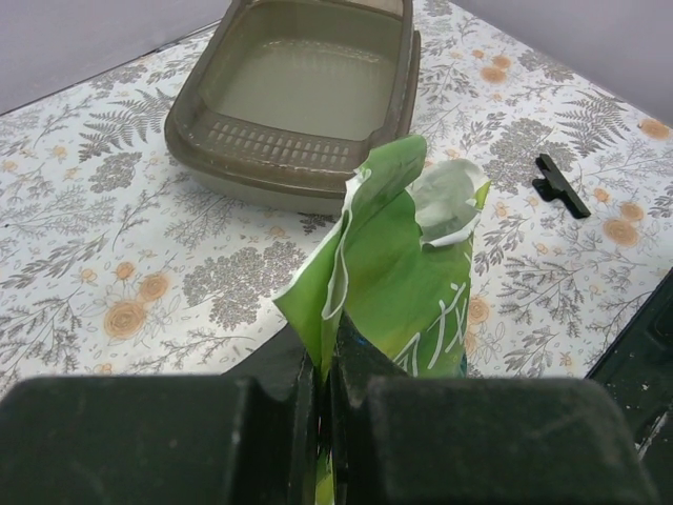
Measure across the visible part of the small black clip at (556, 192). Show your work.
Real size: about 8.7 cm
Edges: (536, 164), (575, 218)
Size in the image = sqrt((575 - 536)^2 + (218 - 164)^2) = 67 px
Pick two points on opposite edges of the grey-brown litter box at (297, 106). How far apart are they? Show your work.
Real size: about 26.5 cm
Edges: (172, 106), (412, 106)
Size in the image = 412 - 172 = 240 px
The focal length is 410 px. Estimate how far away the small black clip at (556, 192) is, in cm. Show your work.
Depth = focal length * real size / size in the image = 410 * 8.7 / 67 = 53.2 cm
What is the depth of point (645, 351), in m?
0.413
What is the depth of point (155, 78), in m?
0.594
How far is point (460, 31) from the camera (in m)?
0.689
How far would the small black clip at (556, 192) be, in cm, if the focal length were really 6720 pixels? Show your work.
Depth = focal length * real size / size in the image = 6720 * 8.7 / 67 = 872.6 cm
